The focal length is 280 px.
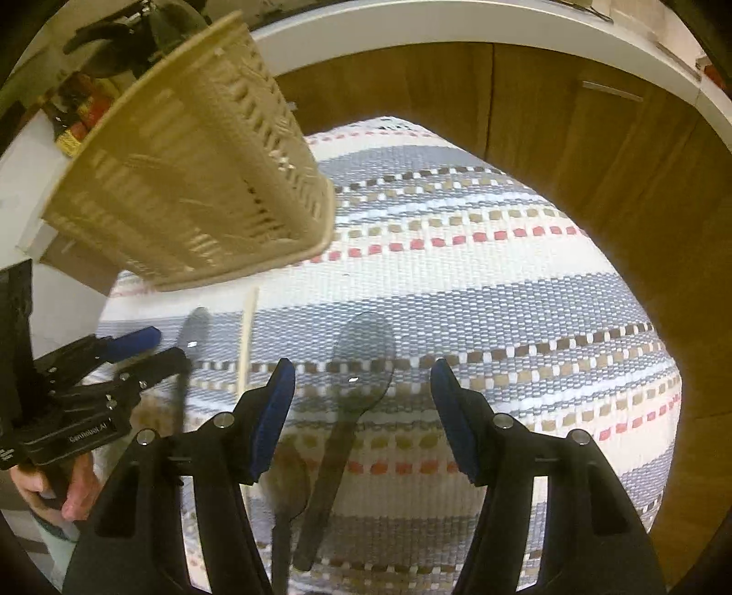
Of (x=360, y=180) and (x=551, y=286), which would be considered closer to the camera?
(x=551, y=286)

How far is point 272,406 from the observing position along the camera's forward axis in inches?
3.32

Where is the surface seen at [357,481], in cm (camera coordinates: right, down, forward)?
(-0.3, 9.7, 12.6)

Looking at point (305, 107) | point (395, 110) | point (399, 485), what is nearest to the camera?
point (399, 485)

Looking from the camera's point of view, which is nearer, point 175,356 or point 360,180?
point 175,356

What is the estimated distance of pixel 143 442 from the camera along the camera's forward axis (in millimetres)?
55

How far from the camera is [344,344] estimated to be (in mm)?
155

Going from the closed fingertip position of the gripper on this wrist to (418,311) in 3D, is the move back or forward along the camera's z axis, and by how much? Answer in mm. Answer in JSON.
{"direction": "forward", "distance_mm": 21}

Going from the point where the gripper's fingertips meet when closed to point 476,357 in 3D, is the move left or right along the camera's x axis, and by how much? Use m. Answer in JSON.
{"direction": "right", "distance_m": 0.056}

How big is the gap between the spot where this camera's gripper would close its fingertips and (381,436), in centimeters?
3.6

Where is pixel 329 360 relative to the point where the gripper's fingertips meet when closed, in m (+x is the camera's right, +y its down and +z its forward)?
(-0.021, -0.001, 0.024)

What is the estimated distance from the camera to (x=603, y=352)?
0.113 metres

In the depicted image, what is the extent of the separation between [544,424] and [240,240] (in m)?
0.198

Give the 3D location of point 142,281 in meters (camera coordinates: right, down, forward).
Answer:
(-0.234, -0.017, 0.229)

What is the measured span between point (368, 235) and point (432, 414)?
4.41 inches

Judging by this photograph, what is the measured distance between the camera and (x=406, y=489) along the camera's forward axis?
119 mm

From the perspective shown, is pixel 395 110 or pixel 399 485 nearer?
pixel 399 485

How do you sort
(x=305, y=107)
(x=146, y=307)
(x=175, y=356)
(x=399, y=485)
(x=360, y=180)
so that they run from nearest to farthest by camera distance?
(x=399, y=485)
(x=175, y=356)
(x=360, y=180)
(x=146, y=307)
(x=305, y=107)

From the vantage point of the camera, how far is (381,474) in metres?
0.125

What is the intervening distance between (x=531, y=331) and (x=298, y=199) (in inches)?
5.62

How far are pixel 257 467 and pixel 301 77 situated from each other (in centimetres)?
30.7

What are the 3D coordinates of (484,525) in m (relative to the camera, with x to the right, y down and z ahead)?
(0.025, 0.047, 0.040)

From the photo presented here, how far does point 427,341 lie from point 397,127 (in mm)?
195

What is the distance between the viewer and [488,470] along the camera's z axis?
6.0 cm

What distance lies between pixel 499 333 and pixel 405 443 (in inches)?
2.93

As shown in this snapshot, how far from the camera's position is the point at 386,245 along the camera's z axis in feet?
0.555

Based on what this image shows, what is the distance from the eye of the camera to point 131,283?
0.235 metres
